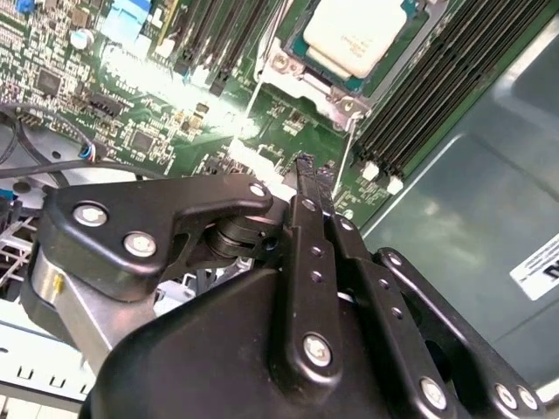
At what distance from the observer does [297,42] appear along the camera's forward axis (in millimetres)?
183

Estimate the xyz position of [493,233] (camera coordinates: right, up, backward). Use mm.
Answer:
(102, -12, -164)

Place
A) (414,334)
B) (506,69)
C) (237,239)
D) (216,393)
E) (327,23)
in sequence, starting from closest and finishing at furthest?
(216,393), (414,334), (237,239), (327,23), (506,69)

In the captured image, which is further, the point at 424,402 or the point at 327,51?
the point at 327,51

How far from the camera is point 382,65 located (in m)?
0.194

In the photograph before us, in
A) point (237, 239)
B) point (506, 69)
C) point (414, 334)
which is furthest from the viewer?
point (506, 69)

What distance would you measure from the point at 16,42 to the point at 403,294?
228mm

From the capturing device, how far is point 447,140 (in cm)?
21.7

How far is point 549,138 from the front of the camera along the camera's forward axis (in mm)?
159

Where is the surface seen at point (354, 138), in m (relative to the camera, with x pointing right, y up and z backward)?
(0.048, 0.044, -0.220)

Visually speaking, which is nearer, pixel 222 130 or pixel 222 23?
pixel 222 23

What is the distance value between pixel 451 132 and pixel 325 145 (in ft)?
0.262

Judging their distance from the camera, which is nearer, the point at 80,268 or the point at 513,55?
the point at 80,268

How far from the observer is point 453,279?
17.2 cm

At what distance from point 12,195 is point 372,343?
0.254 m

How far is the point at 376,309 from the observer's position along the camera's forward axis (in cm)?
8.3

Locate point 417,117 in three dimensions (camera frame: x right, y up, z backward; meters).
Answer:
(0.085, 0.055, -0.211)

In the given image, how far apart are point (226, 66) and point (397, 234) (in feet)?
0.480

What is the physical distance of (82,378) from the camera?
21.5 cm

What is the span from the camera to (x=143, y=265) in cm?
6.6

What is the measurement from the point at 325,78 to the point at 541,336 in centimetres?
15.6

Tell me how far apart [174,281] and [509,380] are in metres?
0.157

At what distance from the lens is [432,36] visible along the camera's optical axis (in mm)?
188
